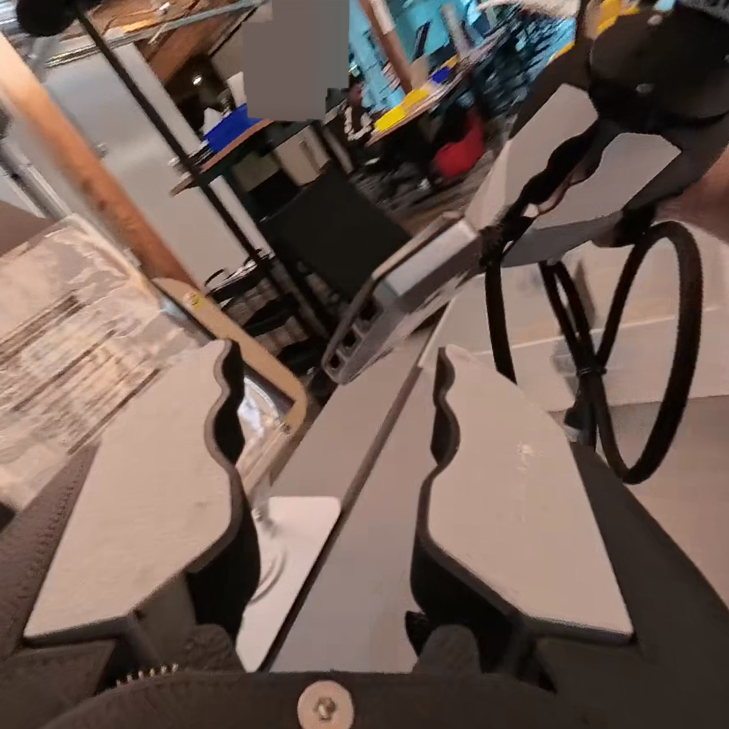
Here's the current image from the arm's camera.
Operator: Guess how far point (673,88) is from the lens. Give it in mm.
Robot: Looks like 234mm.
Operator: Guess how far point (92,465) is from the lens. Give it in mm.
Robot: Looks like 83mm.
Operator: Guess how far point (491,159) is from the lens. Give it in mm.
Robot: Looks like 4575mm.
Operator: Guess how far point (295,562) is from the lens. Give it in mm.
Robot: Looks like 539mm.
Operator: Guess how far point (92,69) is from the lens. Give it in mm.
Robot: Looks like 4962mm.
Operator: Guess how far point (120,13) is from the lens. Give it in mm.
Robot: Looks like 4749mm.
